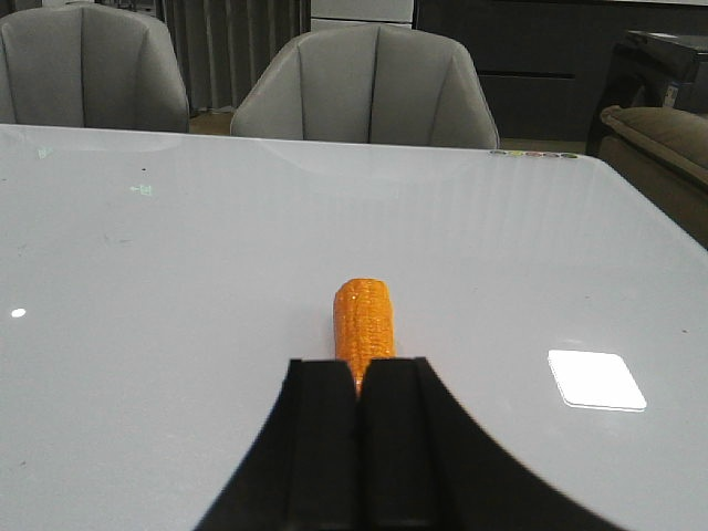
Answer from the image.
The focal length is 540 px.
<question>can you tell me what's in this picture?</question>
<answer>a dark gripper is pointing at an orange, corn-like object on a white table, with grey padded chairs behind it.</answer>
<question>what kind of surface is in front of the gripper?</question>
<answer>a white tabletop</answer>
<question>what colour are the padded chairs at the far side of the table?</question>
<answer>grey</answer>
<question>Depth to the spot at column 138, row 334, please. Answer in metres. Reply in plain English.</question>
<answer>From the lens, the spot at column 138, row 334 is about 0.413 m away.</answer>
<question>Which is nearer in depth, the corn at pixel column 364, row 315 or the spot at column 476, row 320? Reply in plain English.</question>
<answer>For the corn at pixel column 364, row 315 versus the spot at column 476, row 320, closer to the camera is the corn at pixel column 364, row 315.</answer>
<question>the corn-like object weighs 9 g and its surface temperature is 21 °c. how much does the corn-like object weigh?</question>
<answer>9 g</answer>
